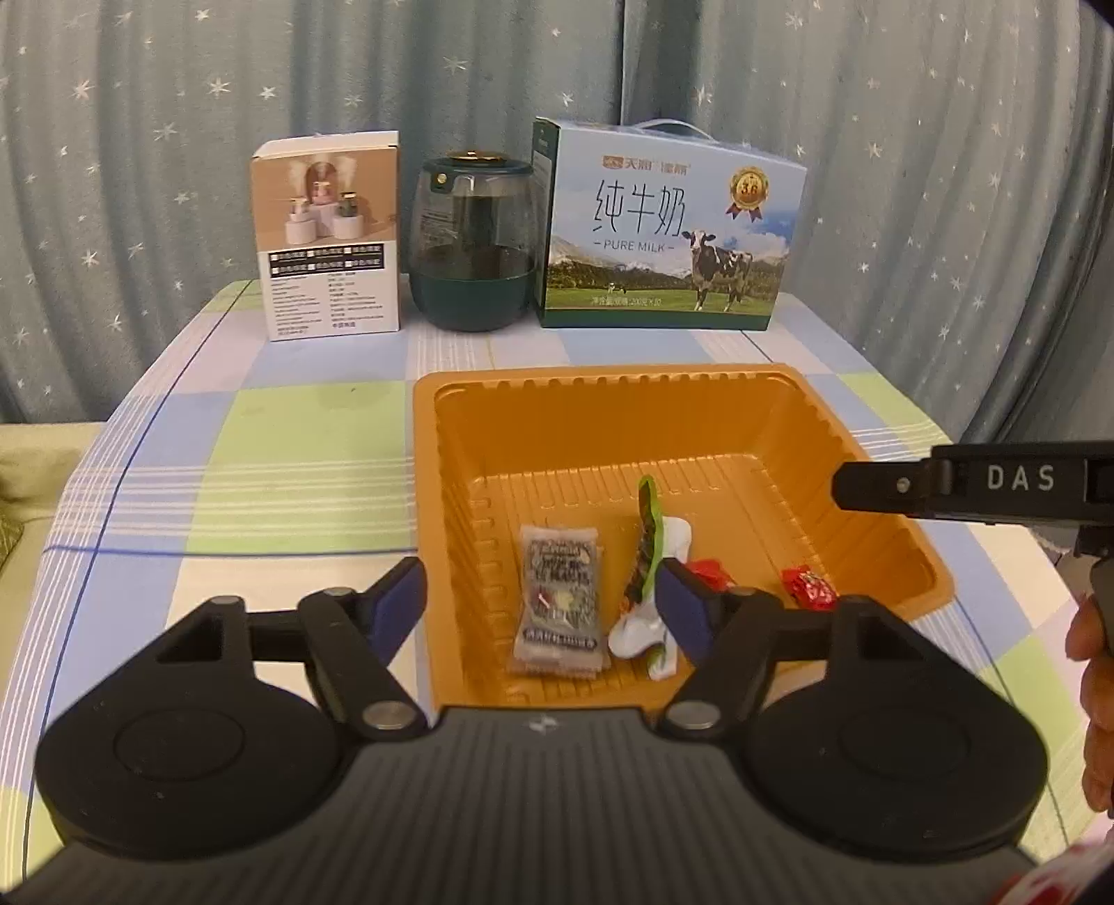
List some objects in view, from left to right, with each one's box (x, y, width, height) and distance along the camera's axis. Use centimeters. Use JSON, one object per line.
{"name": "white brown product box", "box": [251, 132, 148, 208], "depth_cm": 39.8}
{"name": "dark green glass kettle", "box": [409, 151, 127, 180], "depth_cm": 44.3}
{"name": "orange plastic basket", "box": [414, 366, 539, 346], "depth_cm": 37.6}
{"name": "clear snack packet", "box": [511, 526, 98, 151], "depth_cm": 23.6}
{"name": "blue milk carton box", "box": [532, 118, 274, 212], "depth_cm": 46.9}
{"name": "white green snack package", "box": [608, 516, 84, 165], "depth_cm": 23.5}
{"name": "red wrapped candy", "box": [781, 566, 57, 45], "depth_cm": 26.9}

